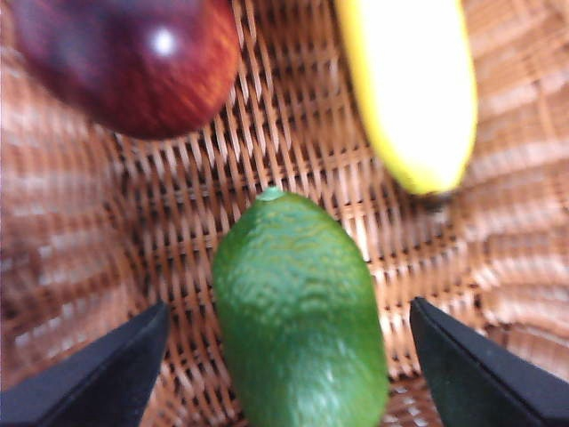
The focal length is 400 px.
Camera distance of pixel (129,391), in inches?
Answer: approximately 4 in
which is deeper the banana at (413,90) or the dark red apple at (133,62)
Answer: the banana
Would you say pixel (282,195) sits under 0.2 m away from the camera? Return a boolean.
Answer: true
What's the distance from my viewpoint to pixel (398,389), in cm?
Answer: approximately 18 cm
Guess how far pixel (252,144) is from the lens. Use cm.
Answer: approximately 17 cm
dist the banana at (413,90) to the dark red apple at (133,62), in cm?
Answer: approximately 9 cm
